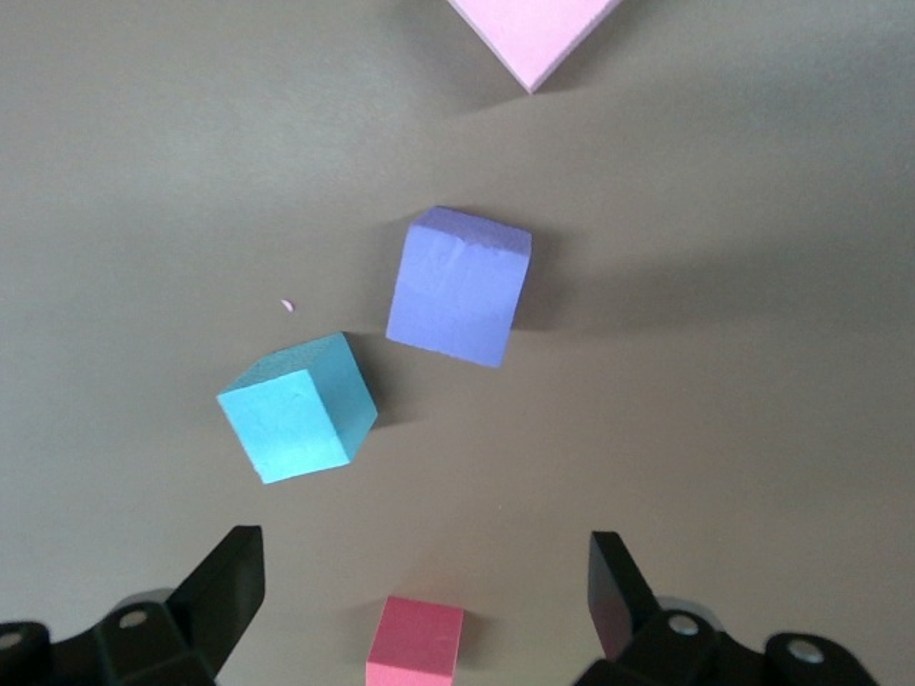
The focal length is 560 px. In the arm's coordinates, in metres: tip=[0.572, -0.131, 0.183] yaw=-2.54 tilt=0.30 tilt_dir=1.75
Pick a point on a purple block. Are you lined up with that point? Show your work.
Purple block: pixel (458, 286)
Where the gripper would land: (482, 343)
Gap right in the image ≈ -0.006 m
Gap up in the image ≈ 0.051 m
Image right, in the arm's axes = (cos(yaw), sin(yaw)) = (cos(-2.54), sin(-2.54)) = (-0.824, -0.566)
Image up, in the arm's axes = (-sin(yaw), cos(yaw)) = (0.566, -0.824)
Move = gap right × image right + gap up × image up = -0.006 × (-0.824, -0.566) + 0.051 × (0.566, -0.824) = (0.034, -0.039) m
Goal = tip + move = (0.572, -0.131) + (0.034, -0.039) = (0.606, -0.170) m
Distance to move = √(0.034² + (-0.039)²) = 0.052 m
Lined up (within 0.02 m)? 0.052 ≥ 0.02, so no
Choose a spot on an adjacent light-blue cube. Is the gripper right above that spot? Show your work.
Adjacent light-blue cube: pixel (298, 409)
Where the gripper would land: (482, 343)
Gap right in the image ≈ -0.097 m
Gap up in the image ≈ -0.019 m
Image right, in the arm's axes = (cos(yaw), sin(yaw)) = (cos(-2.54), sin(-2.54)) = (-0.824, -0.566)
Image up, in the arm's axes = (-sin(yaw), cos(yaw)) = (0.566, -0.824)
Move = gap right × image right + gap up × image up = -0.097 × (-0.824, -0.566) + (-0.019) × (0.566, -0.824) = (0.069, 0.071) m
Goal = tip + move = (0.572, -0.131) + (0.069, 0.071) = (0.641, -0.060) m
Distance to move = √(0.069² + 0.071²) = 0.099 m
Lined up (within 0.02 m)? 0.099 ≥ 0.02, so no
